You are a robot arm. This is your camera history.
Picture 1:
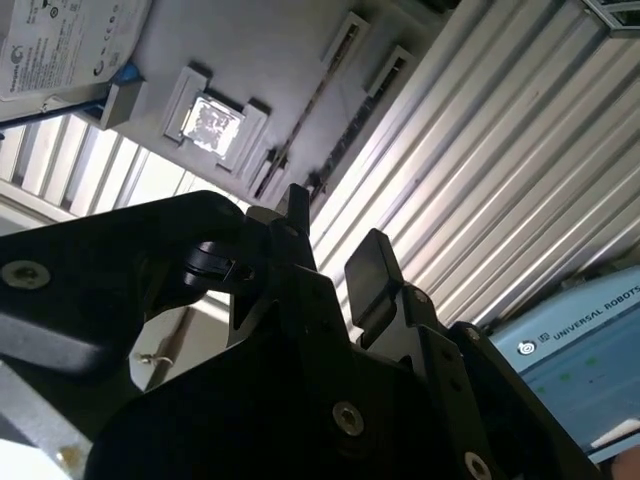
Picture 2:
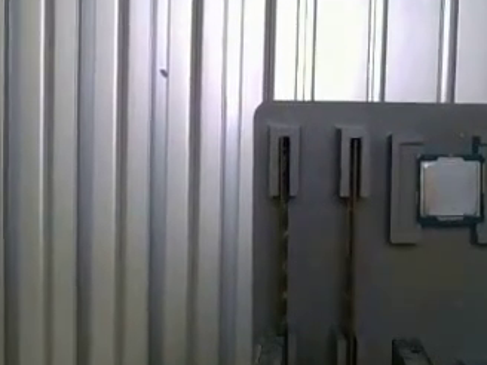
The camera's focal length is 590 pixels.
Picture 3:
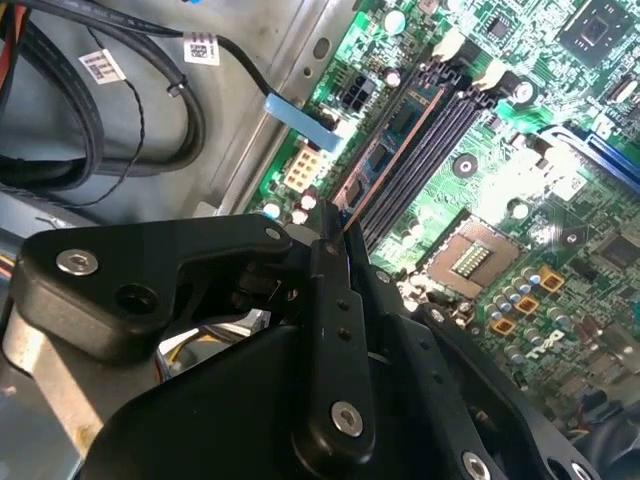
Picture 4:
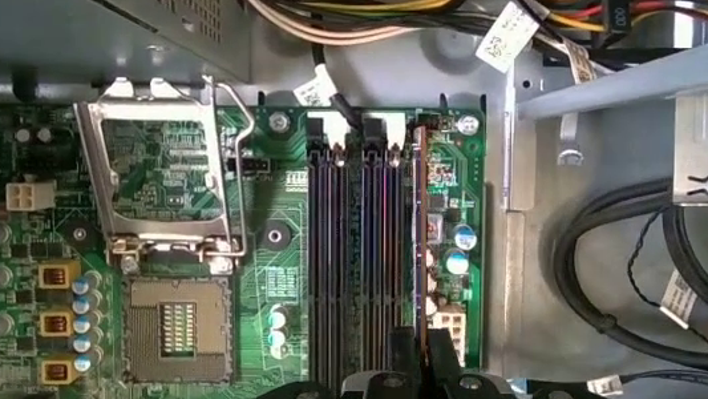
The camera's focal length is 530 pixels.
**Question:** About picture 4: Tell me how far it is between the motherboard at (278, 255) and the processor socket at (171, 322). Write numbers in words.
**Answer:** Two inches

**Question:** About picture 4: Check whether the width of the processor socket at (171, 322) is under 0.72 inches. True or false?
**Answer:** False

